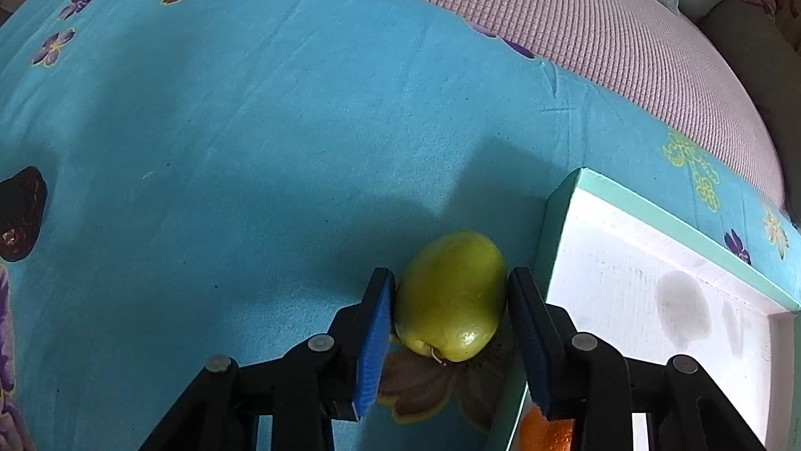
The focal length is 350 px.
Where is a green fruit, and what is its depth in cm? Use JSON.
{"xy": [450, 296], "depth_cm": 10.2}
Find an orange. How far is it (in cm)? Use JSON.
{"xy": [545, 439], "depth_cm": 9.2}
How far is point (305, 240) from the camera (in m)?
0.129
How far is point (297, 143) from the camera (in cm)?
14.8
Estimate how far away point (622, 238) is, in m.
0.175
